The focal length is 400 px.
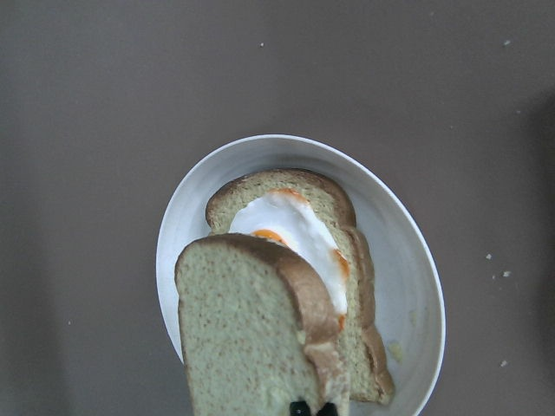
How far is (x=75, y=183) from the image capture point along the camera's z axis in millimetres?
382

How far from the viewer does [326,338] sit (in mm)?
138

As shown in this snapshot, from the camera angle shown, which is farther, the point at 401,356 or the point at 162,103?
the point at 162,103

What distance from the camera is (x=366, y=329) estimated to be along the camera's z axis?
0.758 feet

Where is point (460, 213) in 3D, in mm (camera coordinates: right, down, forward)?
(97, 4, 214)

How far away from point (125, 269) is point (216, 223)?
0.141m

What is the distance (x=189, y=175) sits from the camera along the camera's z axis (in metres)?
0.270

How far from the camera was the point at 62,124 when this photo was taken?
14.95 inches

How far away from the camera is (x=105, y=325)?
1.277ft

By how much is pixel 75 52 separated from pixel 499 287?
1.233 feet

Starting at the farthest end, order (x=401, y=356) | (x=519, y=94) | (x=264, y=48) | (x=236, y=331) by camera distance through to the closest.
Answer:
(x=264, y=48) → (x=401, y=356) → (x=519, y=94) → (x=236, y=331)

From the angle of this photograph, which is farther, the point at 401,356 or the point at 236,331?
the point at 401,356

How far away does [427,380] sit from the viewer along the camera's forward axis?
212mm

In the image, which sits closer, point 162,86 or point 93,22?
point 162,86

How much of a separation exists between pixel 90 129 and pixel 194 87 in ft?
0.417

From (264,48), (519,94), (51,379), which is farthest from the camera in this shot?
(51,379)

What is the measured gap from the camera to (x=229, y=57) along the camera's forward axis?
0.274 meters

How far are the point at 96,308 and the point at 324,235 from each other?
0.277 metres

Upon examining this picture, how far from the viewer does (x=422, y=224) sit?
0.224 m

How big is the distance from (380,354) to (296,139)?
133mm

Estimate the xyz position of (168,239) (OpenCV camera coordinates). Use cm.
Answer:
(-8.0, 2.4, 29.1)

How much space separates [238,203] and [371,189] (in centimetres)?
8.5

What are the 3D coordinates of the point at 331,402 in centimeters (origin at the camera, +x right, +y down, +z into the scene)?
(1.7, 6.4, 13.0)
